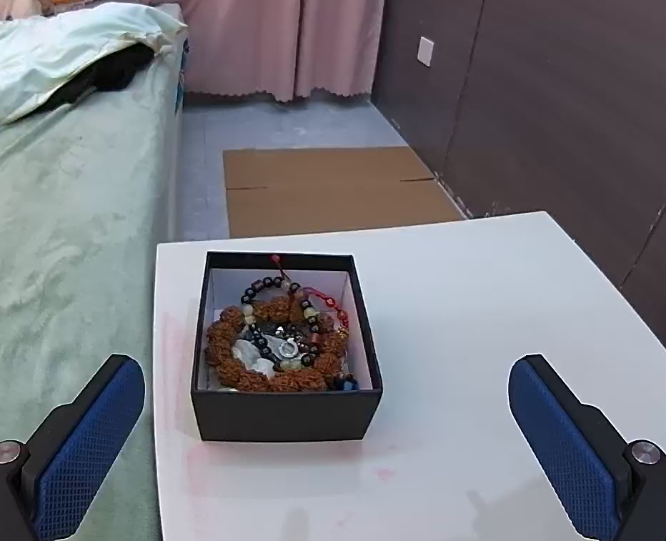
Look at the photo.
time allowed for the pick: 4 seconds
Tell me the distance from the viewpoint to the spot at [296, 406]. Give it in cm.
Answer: Its depth is about 23.2 cm.
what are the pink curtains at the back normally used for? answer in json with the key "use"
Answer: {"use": "blocking light and giving privacy"}
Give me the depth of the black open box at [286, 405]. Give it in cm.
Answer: The black open box at [286, 405] sits about 23.0 cm away.
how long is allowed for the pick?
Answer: the pick is allowed 4 seconds.
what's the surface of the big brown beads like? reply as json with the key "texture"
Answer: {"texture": "rough and bumpy"}
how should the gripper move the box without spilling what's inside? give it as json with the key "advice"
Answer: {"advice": "grip it gently by its sides and keep it level, since the top is open"}
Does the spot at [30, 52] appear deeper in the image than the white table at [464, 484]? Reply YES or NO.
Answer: YES
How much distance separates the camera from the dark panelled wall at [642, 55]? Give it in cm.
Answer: 58.7 cm, roughly.
